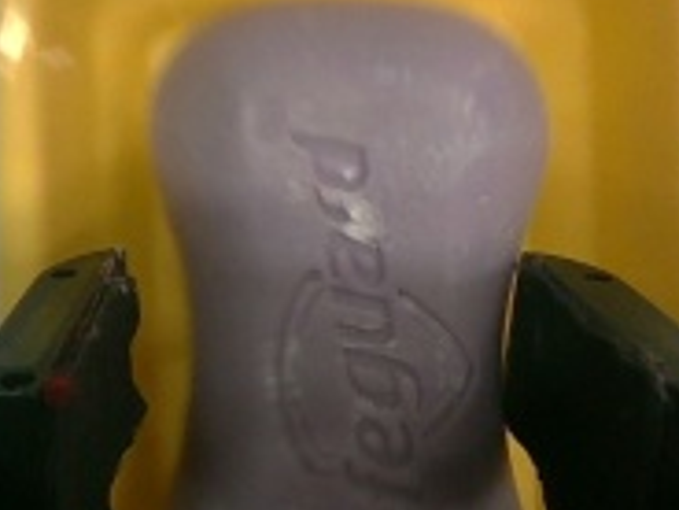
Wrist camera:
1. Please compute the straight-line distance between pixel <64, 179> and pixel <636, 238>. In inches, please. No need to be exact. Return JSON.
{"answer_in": 3}
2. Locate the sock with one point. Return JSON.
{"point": null}
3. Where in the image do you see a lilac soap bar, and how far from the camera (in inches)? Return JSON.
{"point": [352, 400], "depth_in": 3}
